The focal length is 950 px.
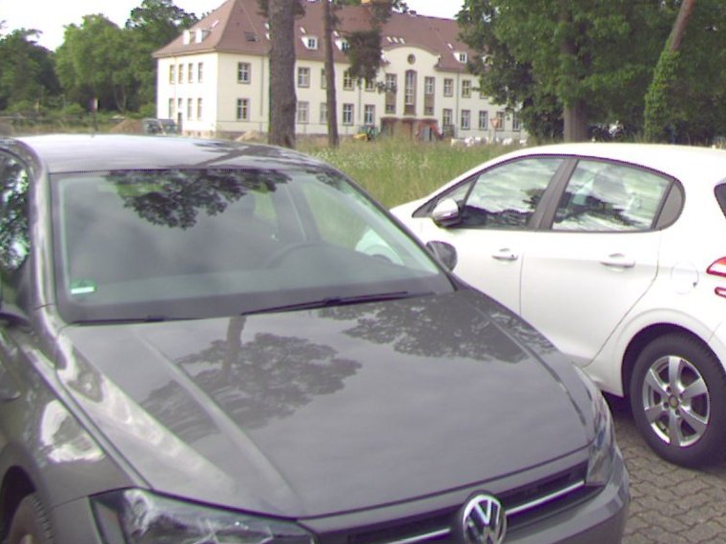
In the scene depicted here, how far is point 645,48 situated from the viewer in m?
37.9

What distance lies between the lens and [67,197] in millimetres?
3298

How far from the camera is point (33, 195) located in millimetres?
3402

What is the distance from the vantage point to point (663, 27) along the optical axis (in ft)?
126

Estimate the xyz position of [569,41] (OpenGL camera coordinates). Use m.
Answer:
(9.03, 9.65, -39.94)

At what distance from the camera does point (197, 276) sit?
14.2ft

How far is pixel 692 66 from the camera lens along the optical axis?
1466 inches

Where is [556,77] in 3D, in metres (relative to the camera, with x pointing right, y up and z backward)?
(9.08, 8.71, -43.04)

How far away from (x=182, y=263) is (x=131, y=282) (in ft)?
2.56

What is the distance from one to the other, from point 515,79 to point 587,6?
93.8 ft

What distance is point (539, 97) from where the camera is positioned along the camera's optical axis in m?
64.1

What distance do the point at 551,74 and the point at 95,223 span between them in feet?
127

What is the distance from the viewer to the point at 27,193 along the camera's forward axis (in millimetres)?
3469

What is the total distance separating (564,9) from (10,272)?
39454 millimetres

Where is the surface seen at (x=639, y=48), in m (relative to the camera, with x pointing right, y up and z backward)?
(11.63, 8.99, -37.93)

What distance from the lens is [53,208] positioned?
3293mm

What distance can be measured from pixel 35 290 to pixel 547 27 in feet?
126
